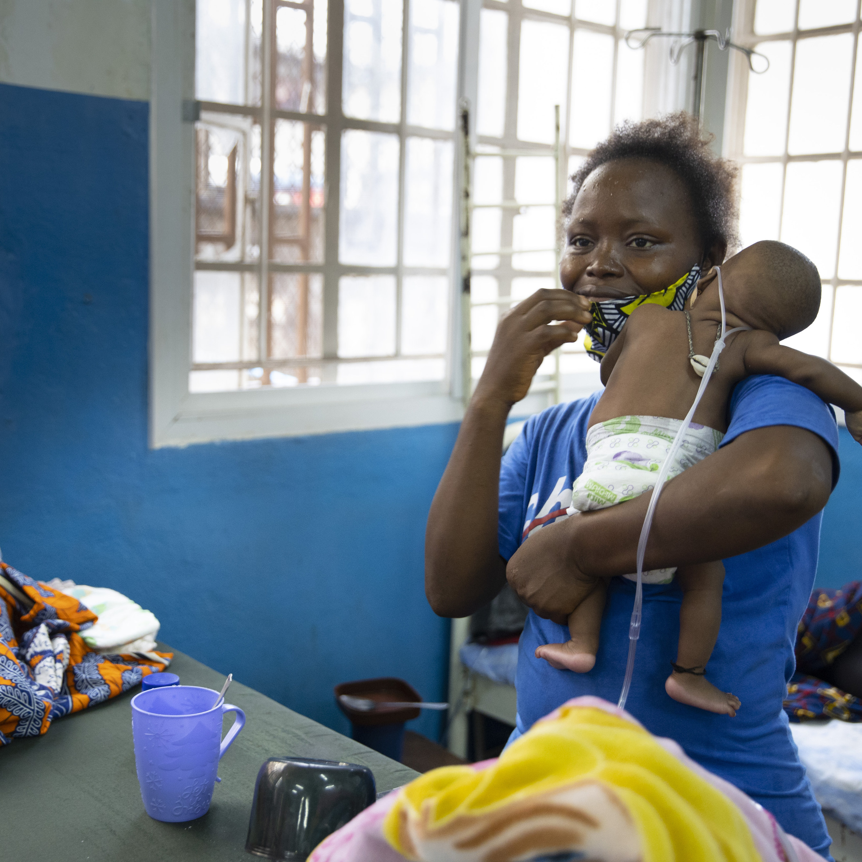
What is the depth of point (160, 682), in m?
1.481
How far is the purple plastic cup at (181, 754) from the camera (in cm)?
117.6
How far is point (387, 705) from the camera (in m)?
2.721
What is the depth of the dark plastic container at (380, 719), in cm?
274.8
